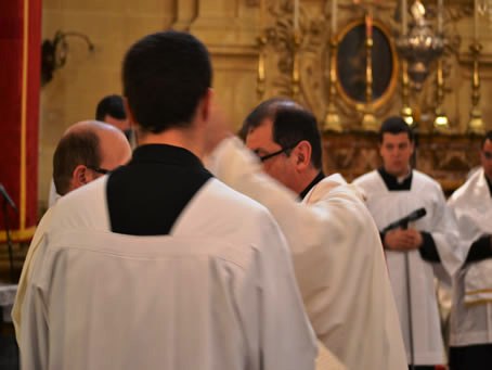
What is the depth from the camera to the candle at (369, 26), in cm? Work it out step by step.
Edges: (368, 13), (368, 37)
Real size parallel to the image plane ≈ 26.3 cm
Size in pixels = 37 - 13 = 24 px
Focal length ≈ 920 px
Depth = focal length * real size / size in pixels = 920 * 26.3 / 24 = 1008.2 cm
